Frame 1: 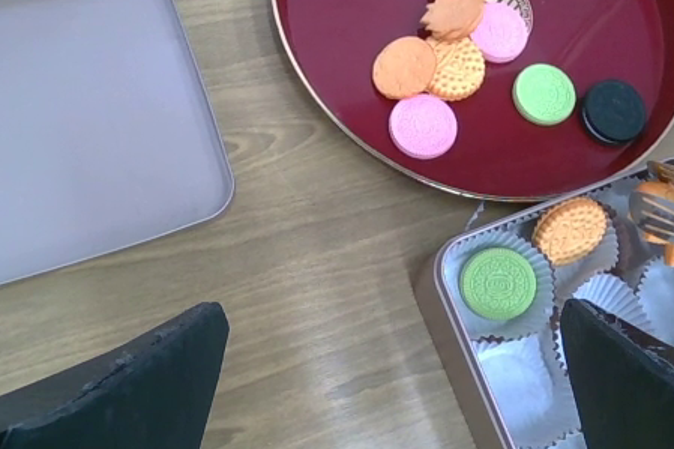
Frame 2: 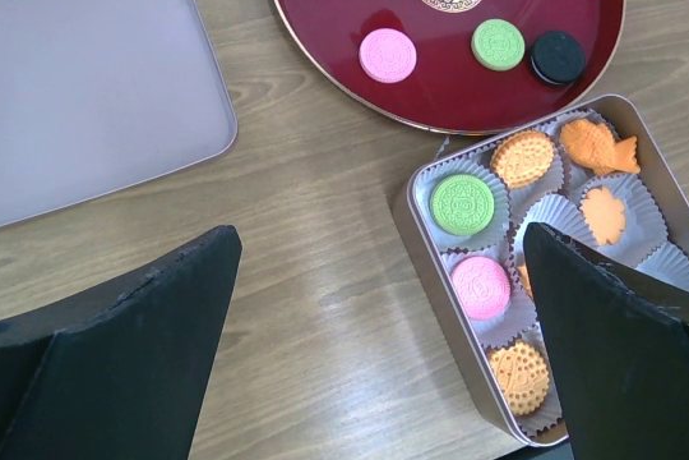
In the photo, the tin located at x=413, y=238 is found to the right of the gripper.
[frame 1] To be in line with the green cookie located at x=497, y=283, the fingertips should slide 62 millimeters to the right.
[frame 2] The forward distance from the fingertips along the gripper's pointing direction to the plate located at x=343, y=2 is 277 millimeters.
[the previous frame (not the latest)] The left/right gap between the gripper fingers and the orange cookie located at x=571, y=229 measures 107 millimeters to the right.
